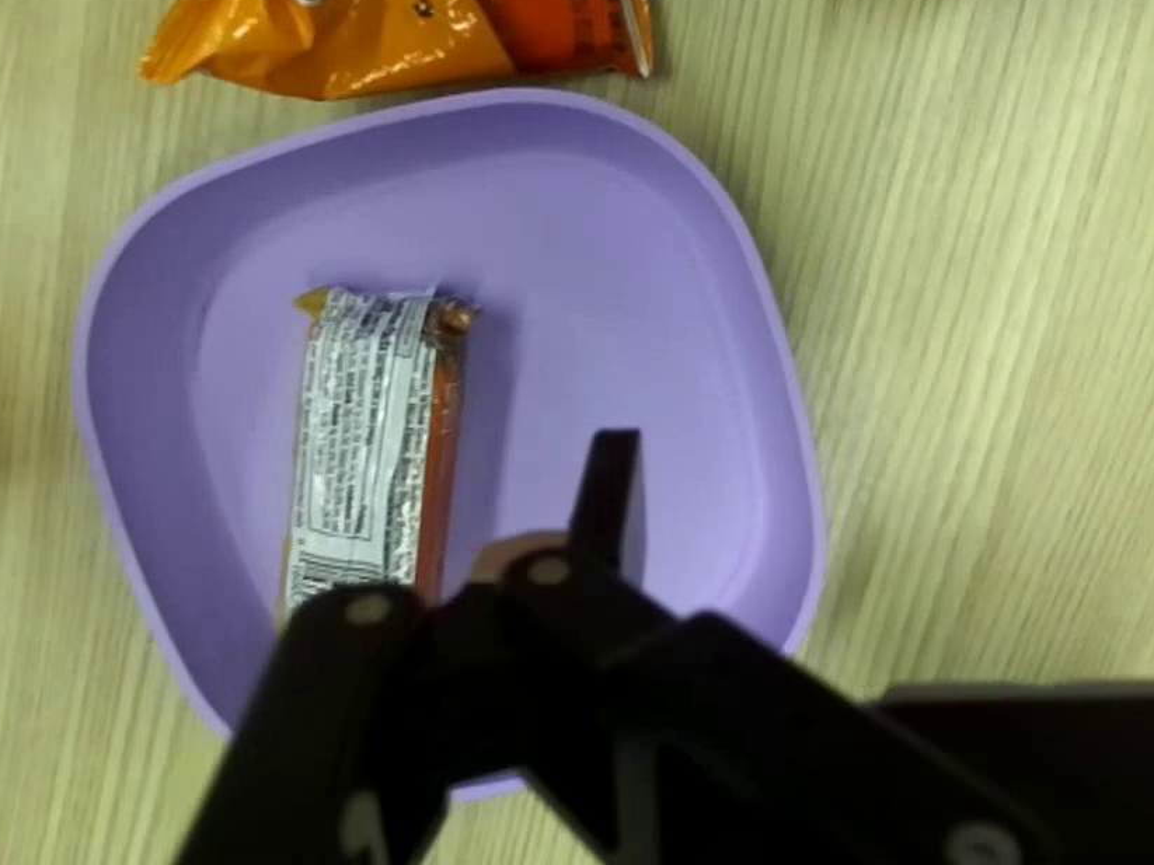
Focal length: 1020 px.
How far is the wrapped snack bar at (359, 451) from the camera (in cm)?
26.0
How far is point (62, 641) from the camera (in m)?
0.31
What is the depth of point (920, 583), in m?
0.31
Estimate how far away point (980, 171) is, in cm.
28.5
